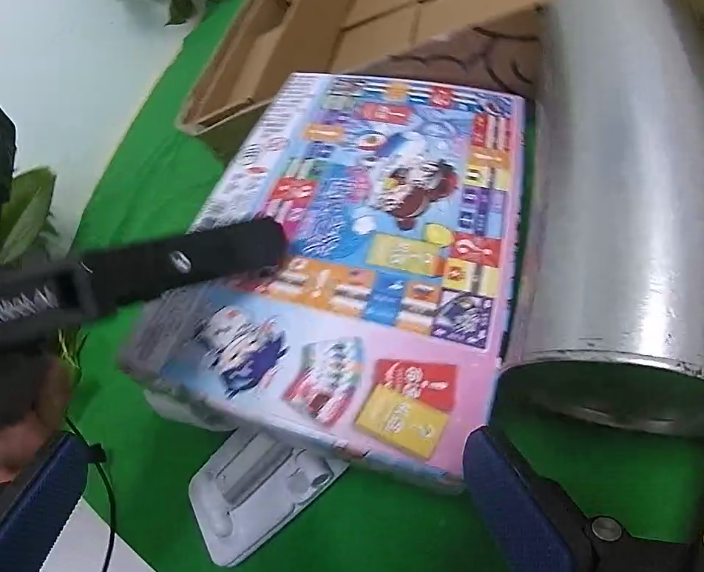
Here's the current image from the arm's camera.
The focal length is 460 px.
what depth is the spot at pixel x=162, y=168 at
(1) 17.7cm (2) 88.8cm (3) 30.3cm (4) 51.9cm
4
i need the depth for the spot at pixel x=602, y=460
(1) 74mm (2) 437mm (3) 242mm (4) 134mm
4
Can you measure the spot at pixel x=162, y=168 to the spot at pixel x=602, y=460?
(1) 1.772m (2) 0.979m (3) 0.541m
3
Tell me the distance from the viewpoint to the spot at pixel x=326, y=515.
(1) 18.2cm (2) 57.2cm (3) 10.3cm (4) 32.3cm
1
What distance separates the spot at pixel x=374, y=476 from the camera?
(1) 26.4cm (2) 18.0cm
2
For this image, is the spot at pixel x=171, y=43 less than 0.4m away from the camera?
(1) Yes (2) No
2
